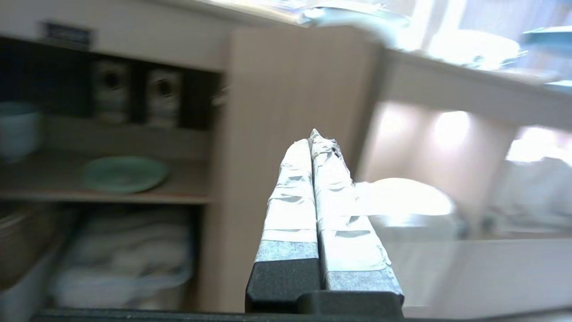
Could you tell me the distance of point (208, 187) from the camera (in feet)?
2.524

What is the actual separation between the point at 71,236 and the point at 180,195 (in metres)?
0.440

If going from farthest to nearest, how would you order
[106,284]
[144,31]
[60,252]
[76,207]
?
[76,207], [60,252], [106,284], [144,31]

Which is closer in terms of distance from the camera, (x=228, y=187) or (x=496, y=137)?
(x=228, y=187)

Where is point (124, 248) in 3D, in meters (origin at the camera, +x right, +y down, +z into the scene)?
(-0.459, 0.239, 0.794)

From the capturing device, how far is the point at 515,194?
41.15 inches

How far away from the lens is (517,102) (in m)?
0.771

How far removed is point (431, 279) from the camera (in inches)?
37.65

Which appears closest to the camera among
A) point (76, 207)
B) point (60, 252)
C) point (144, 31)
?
point (144, 31)

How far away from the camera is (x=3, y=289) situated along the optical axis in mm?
667

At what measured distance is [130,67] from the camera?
799 millimetres

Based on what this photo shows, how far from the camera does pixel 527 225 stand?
1.078 metres

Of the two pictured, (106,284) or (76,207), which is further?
(76,207)

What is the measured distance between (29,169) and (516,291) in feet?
5.500

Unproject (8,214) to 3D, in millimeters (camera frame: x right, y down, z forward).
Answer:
(-638, 117, 643)

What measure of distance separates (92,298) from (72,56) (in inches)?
24.34

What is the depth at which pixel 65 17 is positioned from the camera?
0.435 meters

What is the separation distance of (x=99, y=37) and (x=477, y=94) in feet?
2.723

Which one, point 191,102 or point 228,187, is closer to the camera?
point 228,187

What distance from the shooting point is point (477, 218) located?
0.922m

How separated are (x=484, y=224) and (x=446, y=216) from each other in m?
0.200

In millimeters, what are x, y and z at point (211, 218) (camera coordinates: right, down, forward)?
(-180, 130, 668)
